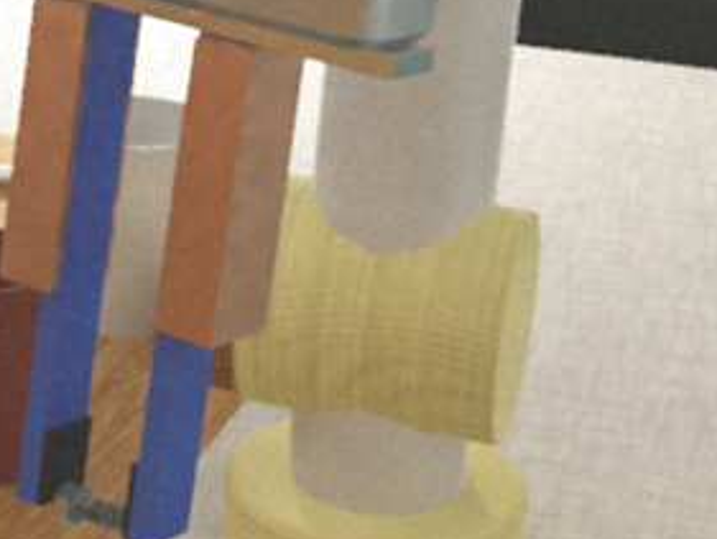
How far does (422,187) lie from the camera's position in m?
0.867

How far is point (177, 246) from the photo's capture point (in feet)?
1.746

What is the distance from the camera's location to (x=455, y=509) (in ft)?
3.016

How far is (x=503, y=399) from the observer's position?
2.944ft

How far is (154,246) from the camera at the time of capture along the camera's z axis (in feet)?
3.618

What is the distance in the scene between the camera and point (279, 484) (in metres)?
0.927

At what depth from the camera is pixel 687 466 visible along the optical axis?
104.8 cm

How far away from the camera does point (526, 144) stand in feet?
4.684
